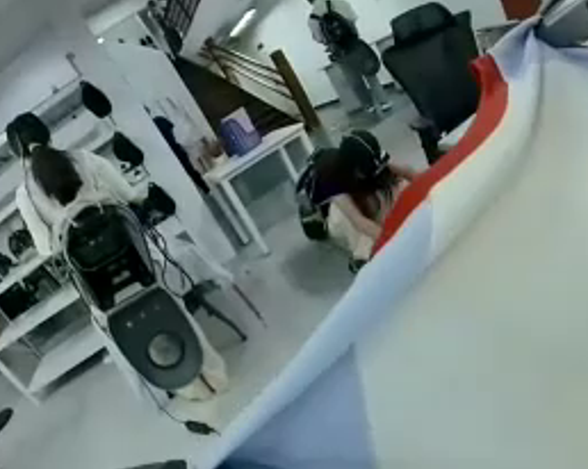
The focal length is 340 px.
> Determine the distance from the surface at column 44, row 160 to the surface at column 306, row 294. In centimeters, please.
Roughly 154 centimeters.
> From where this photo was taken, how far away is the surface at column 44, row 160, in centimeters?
I'd estimate 105 centimeters.
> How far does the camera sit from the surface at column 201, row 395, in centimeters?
Roughly 154 centimeters from the viewpoint.
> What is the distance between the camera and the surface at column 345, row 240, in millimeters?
2040 millimeters or so.
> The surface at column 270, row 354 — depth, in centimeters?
169 centimeters from the camera.
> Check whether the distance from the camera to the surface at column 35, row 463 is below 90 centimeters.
no
